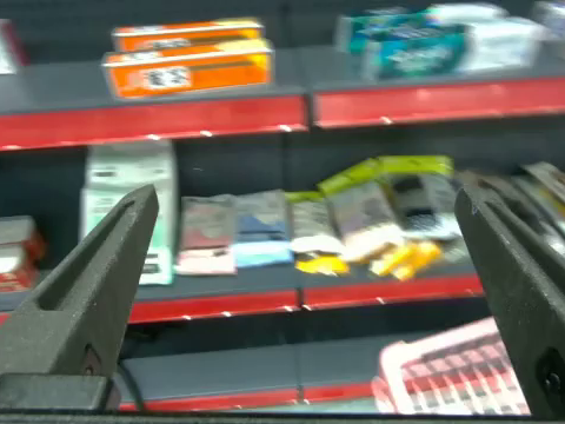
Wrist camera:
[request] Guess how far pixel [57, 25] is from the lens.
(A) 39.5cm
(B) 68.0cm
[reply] B
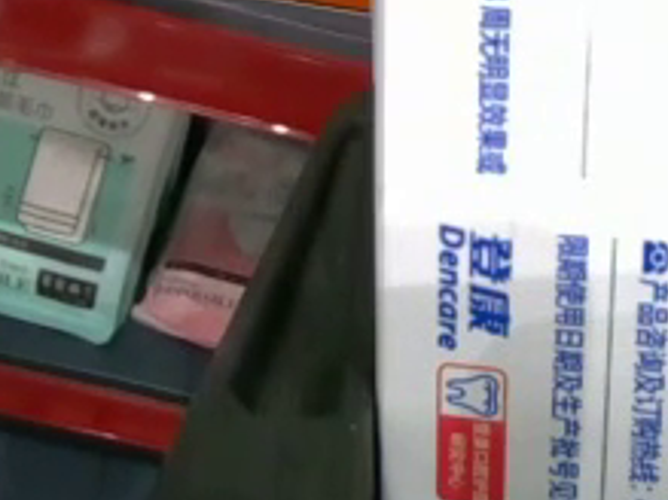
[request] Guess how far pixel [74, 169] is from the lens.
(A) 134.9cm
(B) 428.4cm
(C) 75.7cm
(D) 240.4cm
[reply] C
